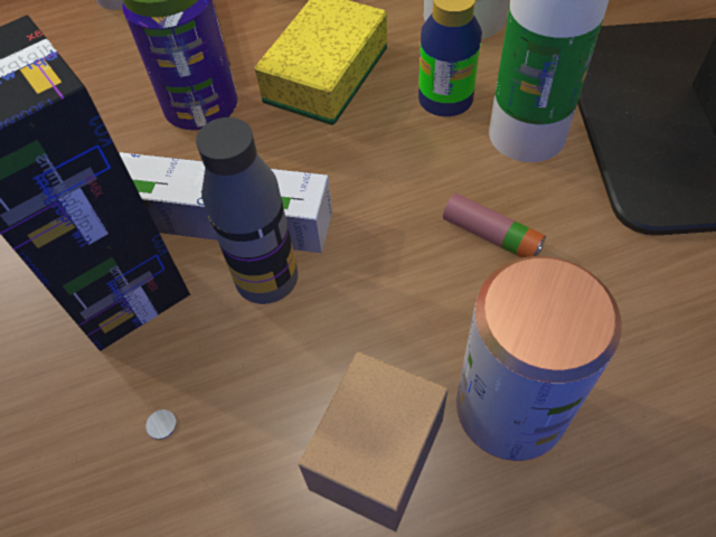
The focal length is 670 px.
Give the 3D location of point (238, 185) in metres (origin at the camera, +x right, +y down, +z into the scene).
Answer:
(-0.065, -0.045, 0.361)

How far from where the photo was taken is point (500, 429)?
1.150ft

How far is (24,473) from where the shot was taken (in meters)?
0.398

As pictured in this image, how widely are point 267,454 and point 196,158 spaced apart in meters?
0.251

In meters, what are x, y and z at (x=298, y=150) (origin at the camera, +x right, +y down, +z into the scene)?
(-0.048, -0.094, 0.530)

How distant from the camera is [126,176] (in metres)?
0.354

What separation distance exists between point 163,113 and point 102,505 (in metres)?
0.307

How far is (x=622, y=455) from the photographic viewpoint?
1.271 ft

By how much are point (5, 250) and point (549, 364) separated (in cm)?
40.1

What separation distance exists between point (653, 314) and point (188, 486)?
31.2 cm

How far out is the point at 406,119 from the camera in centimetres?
54.3

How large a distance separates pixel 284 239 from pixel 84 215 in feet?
0.386

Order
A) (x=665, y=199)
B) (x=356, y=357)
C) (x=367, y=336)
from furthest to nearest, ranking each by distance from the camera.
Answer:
1. (x=665, y=199)
2. (x=367, y=336)
3. (x=356, y=357)

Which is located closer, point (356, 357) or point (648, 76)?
point (356, 357)

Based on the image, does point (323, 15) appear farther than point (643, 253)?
Yes

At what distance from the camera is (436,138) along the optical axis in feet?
1.738

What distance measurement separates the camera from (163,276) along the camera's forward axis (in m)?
0.429

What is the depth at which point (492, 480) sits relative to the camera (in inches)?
15.09

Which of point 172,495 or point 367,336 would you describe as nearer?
point 172,495

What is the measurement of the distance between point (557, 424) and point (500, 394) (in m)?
0.044

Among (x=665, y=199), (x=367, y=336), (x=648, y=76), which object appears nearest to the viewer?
(x=367, y=336)

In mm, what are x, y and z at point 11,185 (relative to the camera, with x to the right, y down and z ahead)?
(-163, -39, 314)

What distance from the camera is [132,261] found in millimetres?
401
